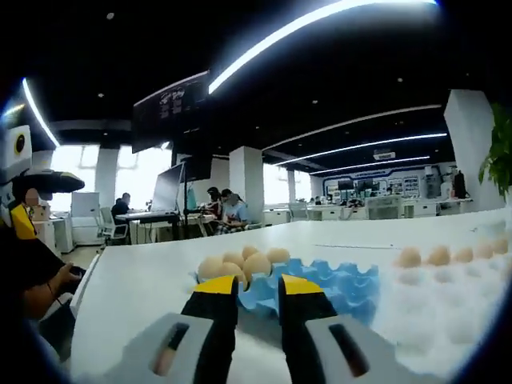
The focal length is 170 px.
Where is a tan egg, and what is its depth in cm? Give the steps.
Position in the image: (278, 255)
Edge pixels: (266, 255), (290, 255)
Apparent size = 290 - 266 = 24 px
True size ≈ 3.6 cm
Depth = focal length * true size / apparent size = 170 * 3.6 / 24 = 25.5 cm
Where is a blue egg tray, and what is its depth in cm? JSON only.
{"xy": [350, 290], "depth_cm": 14.9}
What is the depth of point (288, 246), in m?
0.51
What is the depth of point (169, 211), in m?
0.71
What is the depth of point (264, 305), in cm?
13.9
